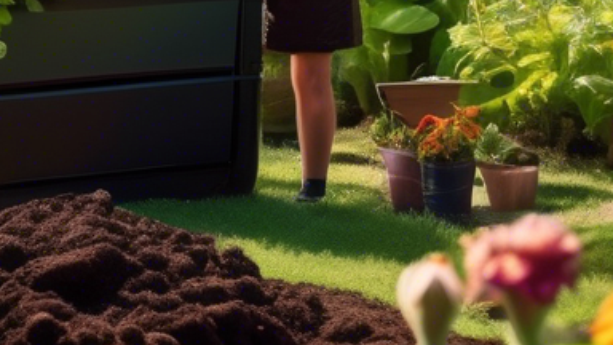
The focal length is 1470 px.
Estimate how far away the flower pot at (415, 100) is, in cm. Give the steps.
Edges: (377, 91), (463, 84)
Real span: about 36.5 cm
Span in the image = sqrt((463 - 377)^2 + (91 - 84)^2) = 86 px
Distance from the camera = focal length * real span / span in the image = 1470 * 36.5 / 86 = 623.9 cm
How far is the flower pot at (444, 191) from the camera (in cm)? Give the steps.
Edges: (447, 161), (447, 220)
Real span: about 20.2 cm
Span in the image = 220 - 161 = 59 px
Distance from the camera = focal length * real span / span in the image = 1470 * 20.2 / 59 = 503.3 cm
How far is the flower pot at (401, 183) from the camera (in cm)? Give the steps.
Edges: (397, 148), (410, 212)
Real span: about 23.0 cm
Span in the image = sqrt((410 - 397)^2 + (212 - 148)^2) = 65 px
Distance from the camera = focal length * real span / span in the image = 1470 * 23.0 / 65 = 520.2 cm
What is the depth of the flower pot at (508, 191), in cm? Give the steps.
Edges: (477, 170), (539, 170)
Real span: about 21.9 cm
Span in the image = 539 - 477 = 62 px
Distance from the camera = focal length * real span / span in the image = 1470 * 21.9 / 62 = 519.2 cm
